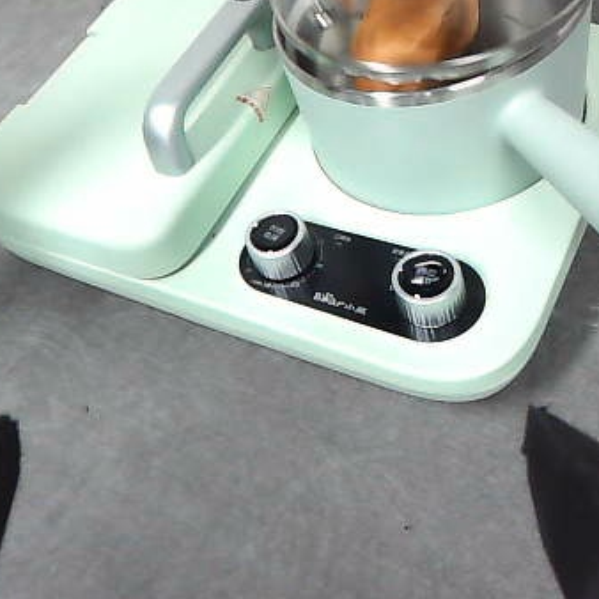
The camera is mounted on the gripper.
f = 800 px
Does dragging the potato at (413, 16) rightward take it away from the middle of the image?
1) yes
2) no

1)

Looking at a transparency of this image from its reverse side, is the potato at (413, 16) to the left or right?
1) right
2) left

2)

